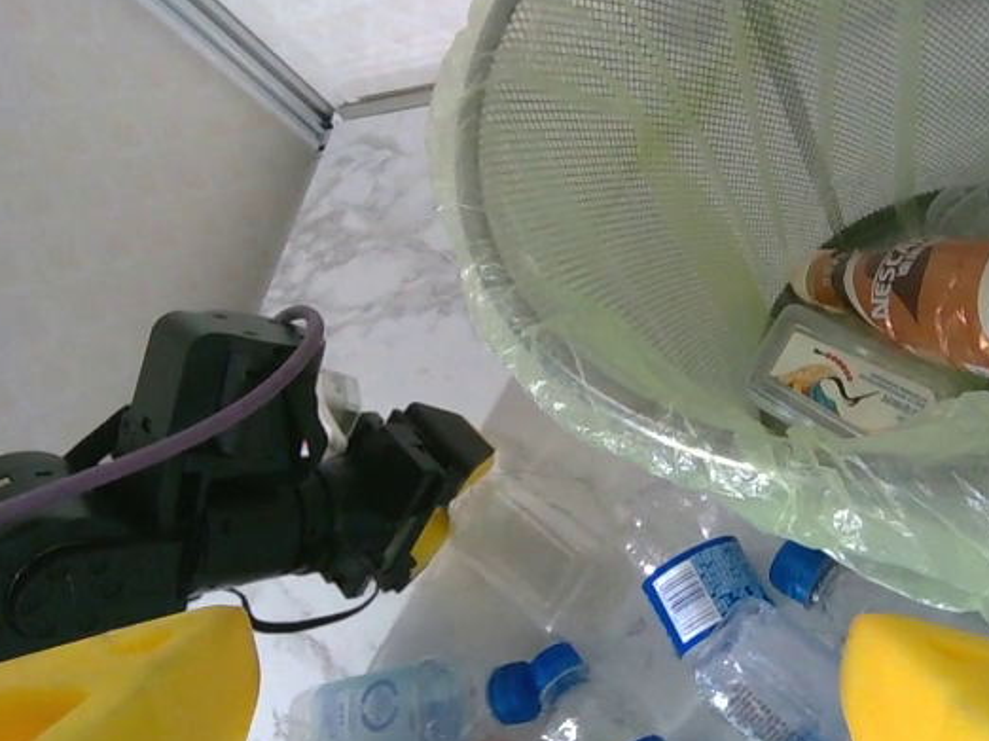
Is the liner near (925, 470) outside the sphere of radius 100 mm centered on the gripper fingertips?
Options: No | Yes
No
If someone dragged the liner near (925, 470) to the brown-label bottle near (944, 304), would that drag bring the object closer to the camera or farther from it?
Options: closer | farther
farther
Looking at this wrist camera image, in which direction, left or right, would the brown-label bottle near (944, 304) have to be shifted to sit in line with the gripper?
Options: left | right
left
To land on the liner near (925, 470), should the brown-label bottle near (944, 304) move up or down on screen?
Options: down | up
down
